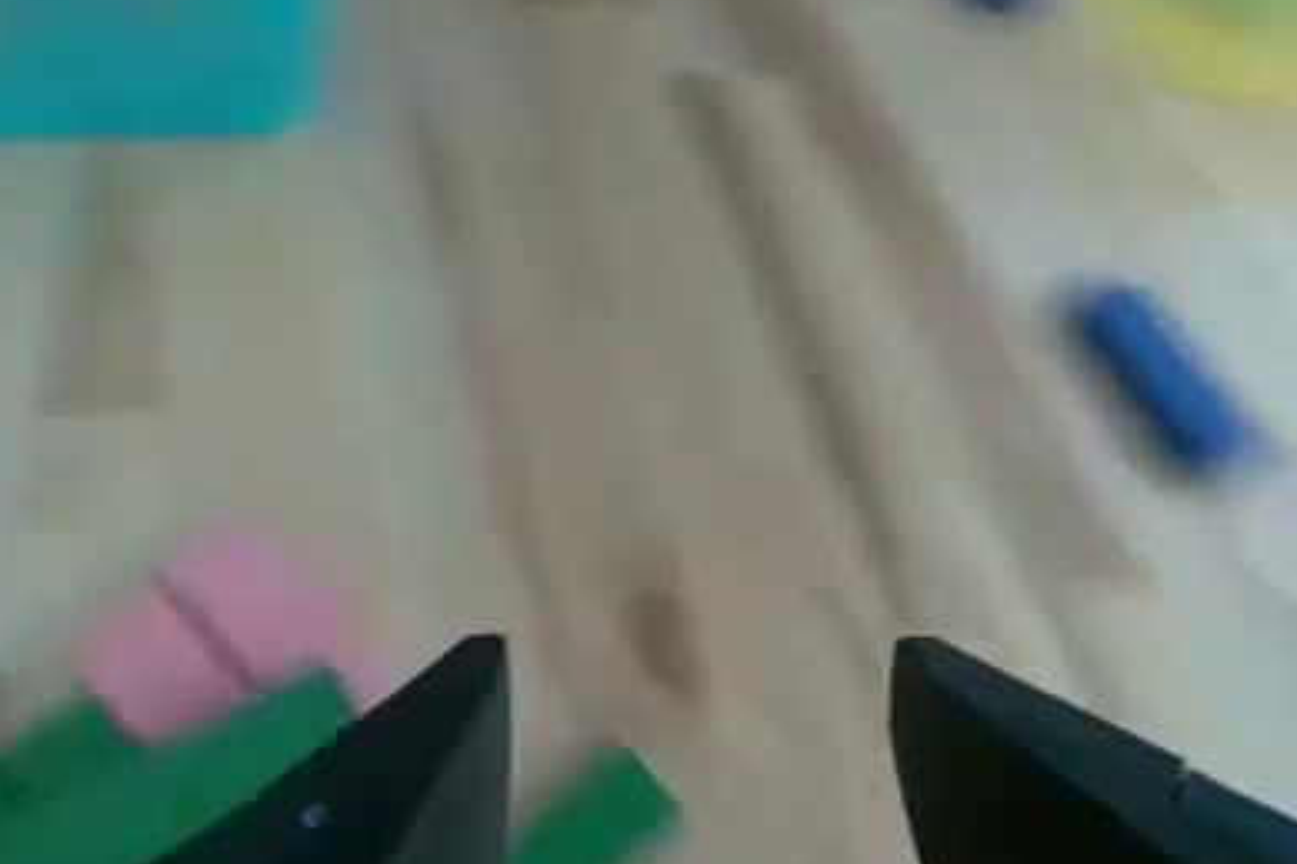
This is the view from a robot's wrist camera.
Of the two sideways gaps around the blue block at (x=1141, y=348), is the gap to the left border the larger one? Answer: yes
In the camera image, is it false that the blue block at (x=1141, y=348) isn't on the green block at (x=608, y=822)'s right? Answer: yes
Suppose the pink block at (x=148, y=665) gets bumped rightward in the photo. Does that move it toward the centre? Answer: yes
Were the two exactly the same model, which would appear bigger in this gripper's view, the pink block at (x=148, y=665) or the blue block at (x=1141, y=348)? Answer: the pink block
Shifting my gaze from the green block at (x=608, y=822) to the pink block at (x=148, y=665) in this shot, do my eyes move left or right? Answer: left
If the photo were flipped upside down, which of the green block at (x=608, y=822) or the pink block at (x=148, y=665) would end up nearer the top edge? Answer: the green block
